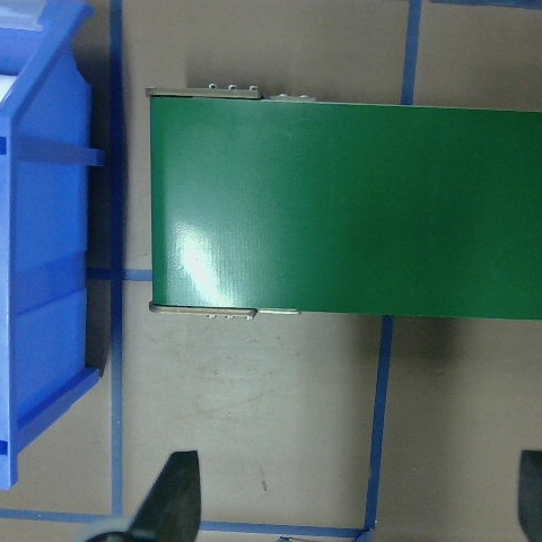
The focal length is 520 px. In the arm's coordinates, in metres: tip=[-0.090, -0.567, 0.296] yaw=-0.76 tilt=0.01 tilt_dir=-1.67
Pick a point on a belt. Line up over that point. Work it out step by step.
Belt: pixel (411, 202)
Where the gripper would land: (340, 313)
Error right in the image ≈ 0.052 m
Error up in the image ≈ 0.080 m
Image right, in the arm's axes = (cos(yaw), sin(yaw)) = (cos(-0.76), sin(-0.76)) = (0.725, -0.689)
Image up, in the arm's axes = (-sin(yaw), cos(yaw)) = (0.689, 0.725)
Move = error right × image right + error up × image up = 0.052 × (0.725, -0.689) + 0.080 × (0.689, 0.725) = (0.093, 0.022) m
Goal = tip + move = (-0.090, -0.567) + (0.093, 0.022) = (0.003, -0.545) m
Distance to move = √(0.093² + 0.022²) = 0.096 m
Lined up already (within 0.02 m)? 0.096 ≥ 0.02, so no
